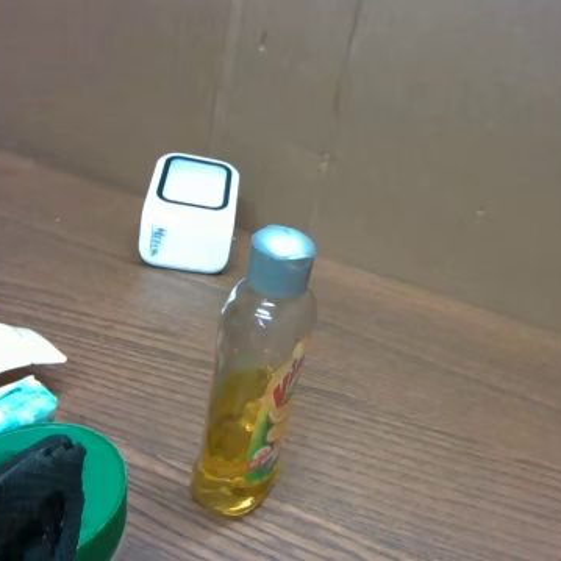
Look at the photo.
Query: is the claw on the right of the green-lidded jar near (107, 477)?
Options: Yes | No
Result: Yes
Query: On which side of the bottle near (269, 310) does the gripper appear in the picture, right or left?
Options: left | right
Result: right
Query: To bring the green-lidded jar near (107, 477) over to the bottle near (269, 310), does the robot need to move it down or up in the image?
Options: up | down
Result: up
